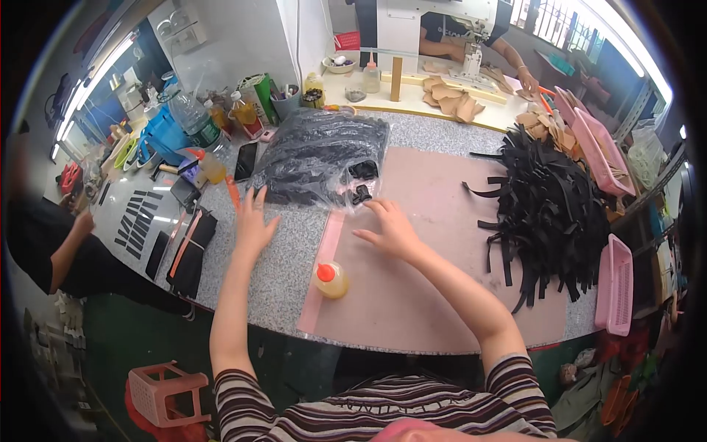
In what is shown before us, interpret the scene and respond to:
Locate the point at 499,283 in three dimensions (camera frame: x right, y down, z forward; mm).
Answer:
(353, 141, 441)

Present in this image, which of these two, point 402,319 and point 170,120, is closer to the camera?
point 402,319

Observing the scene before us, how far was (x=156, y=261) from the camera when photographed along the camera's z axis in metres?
0.527

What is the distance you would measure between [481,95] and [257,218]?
2.943ft

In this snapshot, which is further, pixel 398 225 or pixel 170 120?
pixel 170 120

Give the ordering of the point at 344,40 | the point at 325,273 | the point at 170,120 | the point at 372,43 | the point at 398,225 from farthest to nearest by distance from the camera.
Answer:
the point at 344,40 → the point at 372,43 → the point at 170,120 → the point at 398,225 → the point at 325,273

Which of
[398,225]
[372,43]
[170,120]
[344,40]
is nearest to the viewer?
[398,225]

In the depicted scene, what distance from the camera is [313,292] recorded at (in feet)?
1.518

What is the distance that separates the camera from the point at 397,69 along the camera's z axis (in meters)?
0.578

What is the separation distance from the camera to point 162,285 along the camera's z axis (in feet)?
1.587

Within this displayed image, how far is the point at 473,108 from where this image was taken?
646 millimetres

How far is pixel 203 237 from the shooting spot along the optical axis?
1.650 ft

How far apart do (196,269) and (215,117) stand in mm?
502

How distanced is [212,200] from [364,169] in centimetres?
46.1

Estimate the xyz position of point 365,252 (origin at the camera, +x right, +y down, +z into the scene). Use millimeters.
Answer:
(31, 62, 493)

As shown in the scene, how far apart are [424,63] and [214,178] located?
0.981 m

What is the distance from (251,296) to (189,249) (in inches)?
8.36

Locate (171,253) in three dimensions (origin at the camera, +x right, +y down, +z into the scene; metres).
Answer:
(-0.573, 0.093, 0.544)

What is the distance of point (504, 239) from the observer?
469mm

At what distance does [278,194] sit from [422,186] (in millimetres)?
368

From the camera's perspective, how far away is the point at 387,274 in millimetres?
471

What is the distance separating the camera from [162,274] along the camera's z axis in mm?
501

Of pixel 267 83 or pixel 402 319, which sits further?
pixel 267 83
